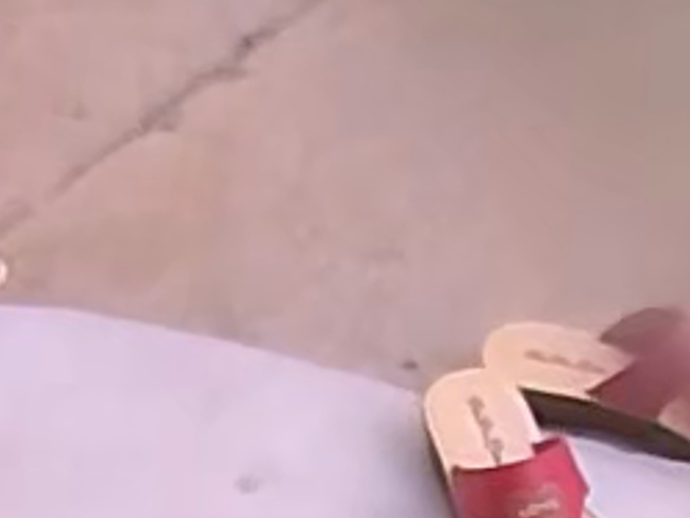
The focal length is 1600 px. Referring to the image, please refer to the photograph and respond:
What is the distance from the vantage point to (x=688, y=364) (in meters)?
0.996

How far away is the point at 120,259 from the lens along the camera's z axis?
1199 mm

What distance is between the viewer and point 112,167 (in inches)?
51.52

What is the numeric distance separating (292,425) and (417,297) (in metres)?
0.148

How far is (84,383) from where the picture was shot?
111.8 centimetres

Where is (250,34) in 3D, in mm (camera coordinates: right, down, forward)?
(-83, -200, 1432)

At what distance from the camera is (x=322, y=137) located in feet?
4.291

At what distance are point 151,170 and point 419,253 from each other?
250 millimetres

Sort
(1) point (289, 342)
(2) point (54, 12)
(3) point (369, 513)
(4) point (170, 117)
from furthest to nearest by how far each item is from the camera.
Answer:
(2) point (54, 12)
(4) point (170, 117)
(1) point (289, 342)
(3) point (369, 513)

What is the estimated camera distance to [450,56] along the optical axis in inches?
55.56

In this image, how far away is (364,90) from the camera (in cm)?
136.0

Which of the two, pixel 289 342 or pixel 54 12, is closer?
pixel 289 342

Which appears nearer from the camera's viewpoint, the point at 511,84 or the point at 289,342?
the point at 289,342

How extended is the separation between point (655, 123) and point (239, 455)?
50.1cm

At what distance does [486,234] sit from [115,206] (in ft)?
0.954

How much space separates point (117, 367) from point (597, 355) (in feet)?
1.099

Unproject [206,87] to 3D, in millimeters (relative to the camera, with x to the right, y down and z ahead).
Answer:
(-118, -147, 1376)

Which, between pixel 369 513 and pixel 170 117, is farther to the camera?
pixel 170 117

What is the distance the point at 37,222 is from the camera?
4.063ft

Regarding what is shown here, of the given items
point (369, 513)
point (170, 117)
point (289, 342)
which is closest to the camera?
point (369, 513)

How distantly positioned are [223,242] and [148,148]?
0.159 metres

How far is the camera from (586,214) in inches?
48.51

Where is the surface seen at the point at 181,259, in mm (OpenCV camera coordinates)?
(-121, 0, 1195)
